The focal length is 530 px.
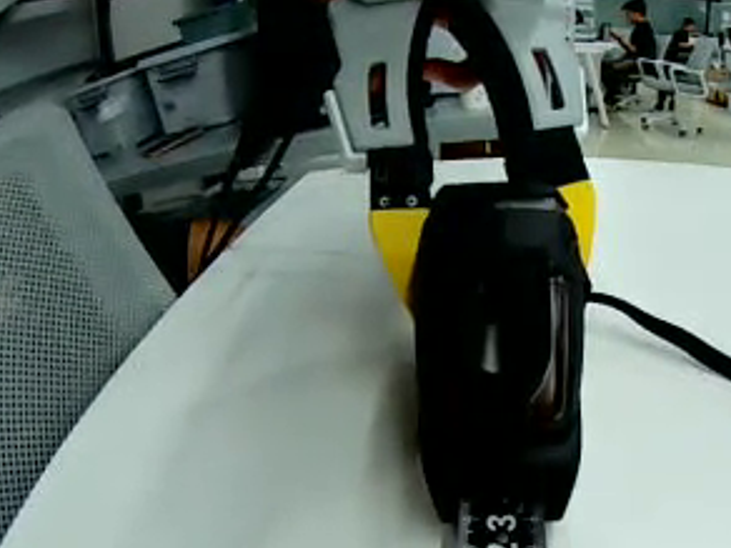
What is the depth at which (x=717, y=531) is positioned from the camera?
0.120m

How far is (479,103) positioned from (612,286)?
2.839 ft

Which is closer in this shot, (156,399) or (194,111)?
(156,399)

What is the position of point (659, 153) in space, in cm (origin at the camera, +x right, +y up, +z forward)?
(195.3, 89.7, 318.0)

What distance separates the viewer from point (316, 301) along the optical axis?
0.291m

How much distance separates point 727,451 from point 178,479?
20.6cm

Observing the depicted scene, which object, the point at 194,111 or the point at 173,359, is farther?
the point at 194,111

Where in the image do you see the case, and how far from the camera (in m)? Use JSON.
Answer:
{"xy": [499, 346], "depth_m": 0.126}

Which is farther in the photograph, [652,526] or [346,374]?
[346,374]

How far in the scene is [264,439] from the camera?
19.9 centimetres

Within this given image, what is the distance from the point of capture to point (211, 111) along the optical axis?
1.322 meters

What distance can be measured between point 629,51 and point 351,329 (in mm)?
5003

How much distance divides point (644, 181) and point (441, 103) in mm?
745

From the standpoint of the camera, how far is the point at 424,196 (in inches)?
7.22

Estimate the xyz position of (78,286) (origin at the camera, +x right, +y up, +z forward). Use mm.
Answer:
(-171, -1, 280)

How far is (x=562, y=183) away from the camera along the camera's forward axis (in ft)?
0.619

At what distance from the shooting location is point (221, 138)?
118.8 centimetres

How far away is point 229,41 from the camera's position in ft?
4.051
